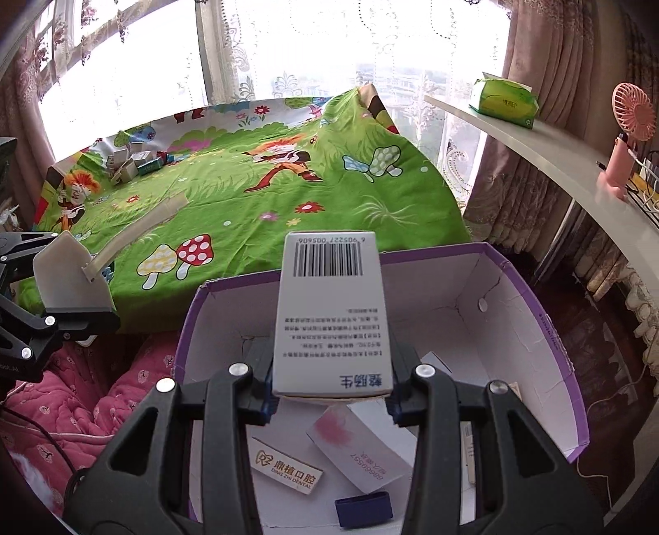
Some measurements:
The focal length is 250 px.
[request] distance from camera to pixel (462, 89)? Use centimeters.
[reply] 60.3
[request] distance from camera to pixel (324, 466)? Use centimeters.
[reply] 18.0
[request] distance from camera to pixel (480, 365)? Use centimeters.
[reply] 25.2
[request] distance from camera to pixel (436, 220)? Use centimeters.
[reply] 27.7
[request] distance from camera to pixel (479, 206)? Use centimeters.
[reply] 85.7
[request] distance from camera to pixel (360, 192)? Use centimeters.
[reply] 30.9
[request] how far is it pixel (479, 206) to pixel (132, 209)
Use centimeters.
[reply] 107.4
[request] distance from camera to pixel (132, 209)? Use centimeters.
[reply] 36.7
